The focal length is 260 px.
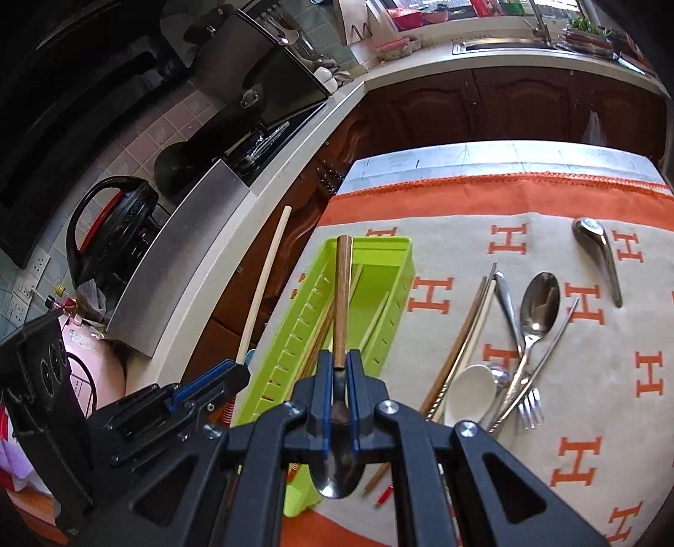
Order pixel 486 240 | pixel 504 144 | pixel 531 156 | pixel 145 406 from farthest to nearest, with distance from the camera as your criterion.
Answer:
pixel 504 144, pixel 531 156, pixel 486 240, pixel 145 406

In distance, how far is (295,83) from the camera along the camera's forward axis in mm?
620

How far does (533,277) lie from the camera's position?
0.188 meters

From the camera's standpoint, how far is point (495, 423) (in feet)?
0.528

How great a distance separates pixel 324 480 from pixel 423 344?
17.7cm

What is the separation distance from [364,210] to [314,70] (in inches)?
25.73

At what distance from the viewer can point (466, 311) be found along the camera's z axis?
23.3 centimetres

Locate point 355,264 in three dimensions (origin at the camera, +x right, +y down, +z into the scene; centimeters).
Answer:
(2.3, -3.2, 33.6)

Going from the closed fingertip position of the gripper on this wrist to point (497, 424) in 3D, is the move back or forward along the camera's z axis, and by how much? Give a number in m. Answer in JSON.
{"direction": "forward", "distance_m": 0.030}

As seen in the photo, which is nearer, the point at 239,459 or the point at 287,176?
the point at 239,459

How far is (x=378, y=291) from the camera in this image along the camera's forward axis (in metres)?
0.298

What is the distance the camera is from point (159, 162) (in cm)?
64.9

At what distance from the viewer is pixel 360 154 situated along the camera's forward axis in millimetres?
665

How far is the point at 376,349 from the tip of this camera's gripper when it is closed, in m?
0.103

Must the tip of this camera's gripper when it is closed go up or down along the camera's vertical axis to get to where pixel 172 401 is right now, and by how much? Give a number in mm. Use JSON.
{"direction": "down", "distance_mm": 38}

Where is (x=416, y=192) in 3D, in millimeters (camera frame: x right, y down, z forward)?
(120, -147, 359)

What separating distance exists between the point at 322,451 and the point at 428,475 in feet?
0.107

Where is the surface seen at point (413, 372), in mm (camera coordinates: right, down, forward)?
(71, 79, 229)

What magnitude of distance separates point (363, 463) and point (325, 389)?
0.101 feet

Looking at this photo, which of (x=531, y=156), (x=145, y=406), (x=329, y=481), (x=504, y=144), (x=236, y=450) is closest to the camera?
(x=236, y=450)

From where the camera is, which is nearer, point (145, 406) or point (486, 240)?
point (145, 406)

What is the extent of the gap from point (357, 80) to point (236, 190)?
2.166 ft

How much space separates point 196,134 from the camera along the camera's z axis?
1.524 feet

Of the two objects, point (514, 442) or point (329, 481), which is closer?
point (329, 481)

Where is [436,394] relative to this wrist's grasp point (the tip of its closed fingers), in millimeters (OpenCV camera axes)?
(86, 56, 75)

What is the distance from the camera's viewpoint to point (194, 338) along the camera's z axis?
1.082 ft

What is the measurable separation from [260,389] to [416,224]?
0.283 m
